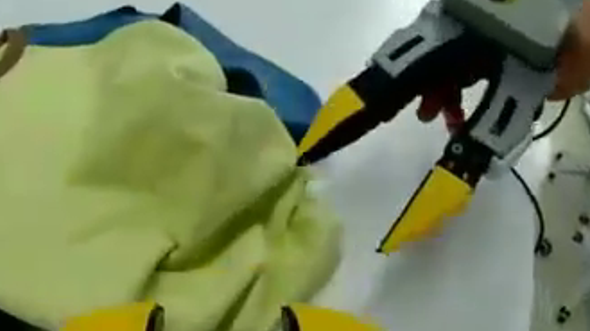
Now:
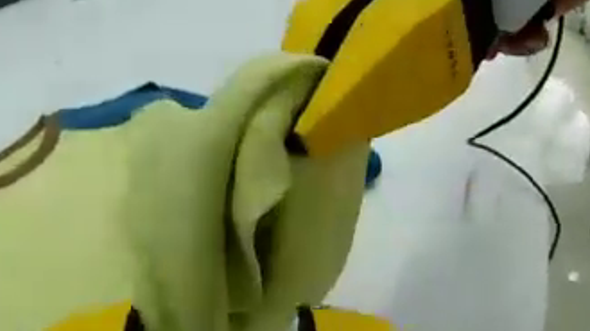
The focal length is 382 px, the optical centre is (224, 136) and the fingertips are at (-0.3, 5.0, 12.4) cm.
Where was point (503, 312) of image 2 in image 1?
[489, 310]
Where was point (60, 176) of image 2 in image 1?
[19, 93]
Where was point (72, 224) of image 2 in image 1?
[26, 149]
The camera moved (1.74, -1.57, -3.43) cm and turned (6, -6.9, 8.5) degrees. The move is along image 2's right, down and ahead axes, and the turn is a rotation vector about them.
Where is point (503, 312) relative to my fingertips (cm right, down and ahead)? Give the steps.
In image 1: (489, 310)
Lens distortion: large, but it has little effect on this depth
Without the rotation = (489, 310) rotated by (-6, 6.9, -8.5) degrees = (612, 330)
Disparity in x = 612 - 503 = 109 px
Pixels from centre = 612 - 224 = 388 px
Depth = (focal length × move right - pixels from centre × move ahead) / disparity = (382 × 1.74 - 388 × (-3.43)) / 109 = (664.68 - (-1330.84)) / 109 = 1995.52 / 109 = 18.3 cm
Right of the camera ≈ 18.5 cm
Down from the camera ≈ 11.7 cm
From the fingertips = (right, down, depth) - fingertips = (18.5, 11.7, 18.3) - (-0.3, 5.0, 12.4) = (18.8, 6.7, 5.9) cm
Would the fingertips close on that exact spot? no
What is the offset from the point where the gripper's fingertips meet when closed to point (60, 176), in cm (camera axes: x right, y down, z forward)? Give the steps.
In image 1: (19, 93)
Lens distortion: too large to triangulate
Estimated depth ≈ 30.3 cm
Right of the camera ≈ -14.1 cm
Down from the camera ≈ 3.4 cm
From the fingertips = (right, down, depth) - fingertips = (-14.1, 3.4, 30.3) - (-0.3, 5.0, 12.4) = (-13.8, -1.6, 17.9) cm
Would the fingertips close on that exact spot? no
